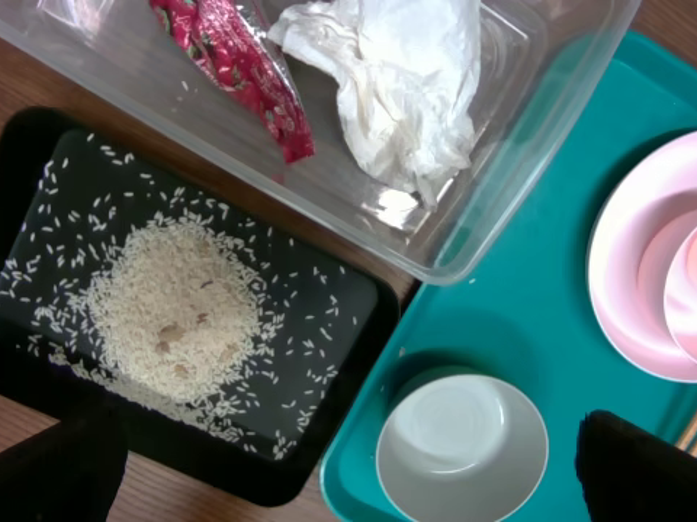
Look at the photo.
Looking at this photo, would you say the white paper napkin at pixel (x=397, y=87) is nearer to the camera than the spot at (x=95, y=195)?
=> yes
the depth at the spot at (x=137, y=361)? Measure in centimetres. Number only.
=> 35.9
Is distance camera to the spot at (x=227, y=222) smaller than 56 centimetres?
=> yes
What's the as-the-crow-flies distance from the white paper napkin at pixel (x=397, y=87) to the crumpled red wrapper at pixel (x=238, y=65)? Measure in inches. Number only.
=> 3.9
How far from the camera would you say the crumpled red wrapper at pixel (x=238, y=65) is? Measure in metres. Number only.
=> 0.289
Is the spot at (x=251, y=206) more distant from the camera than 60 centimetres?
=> no
